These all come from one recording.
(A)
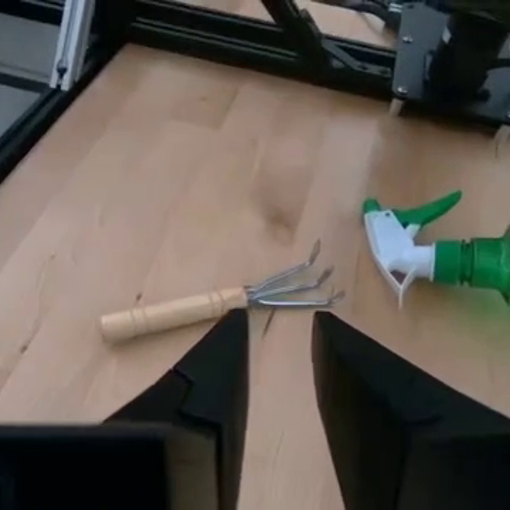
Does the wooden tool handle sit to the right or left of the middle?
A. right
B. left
B. left
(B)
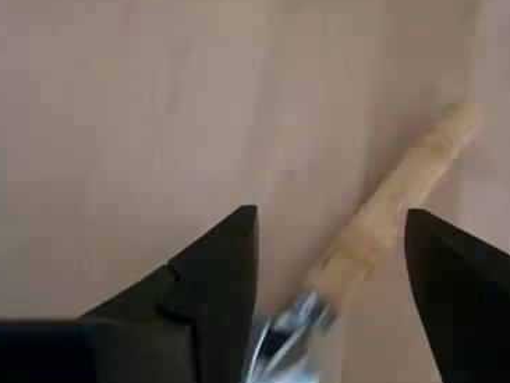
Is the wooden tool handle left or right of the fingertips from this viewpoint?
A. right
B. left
A. right
